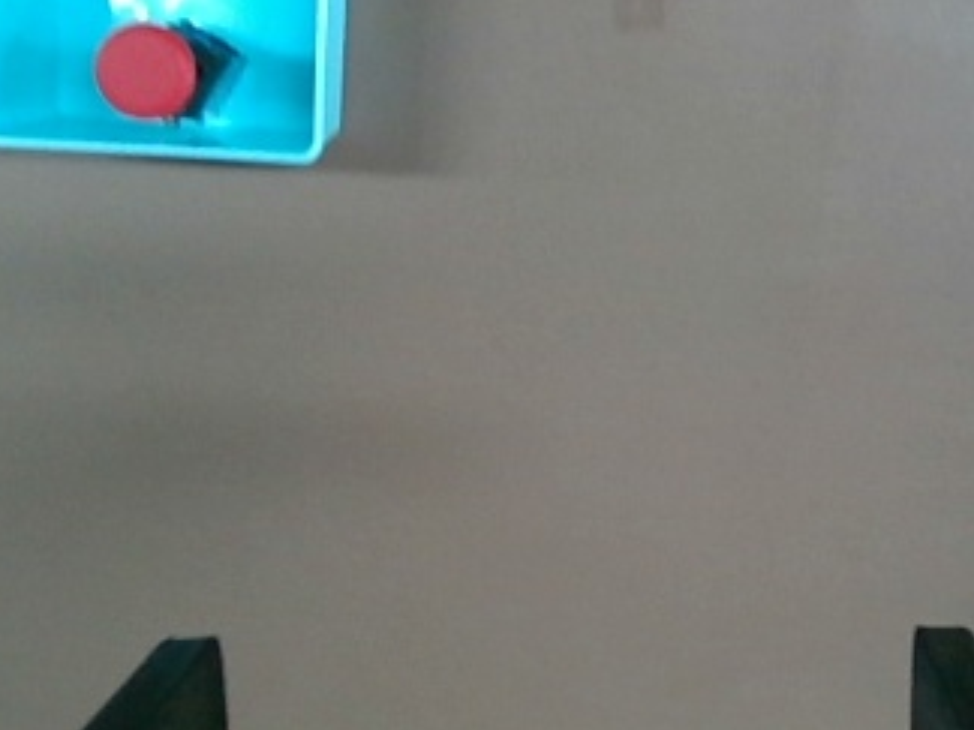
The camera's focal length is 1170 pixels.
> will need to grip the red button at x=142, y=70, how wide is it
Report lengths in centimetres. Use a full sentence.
The red button at x=142, y=70 has a width of 3.8 cm.
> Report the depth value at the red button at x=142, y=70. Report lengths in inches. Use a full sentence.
From where the picture was taken, the red button at x=142, y=70 is about 17.9 in away.
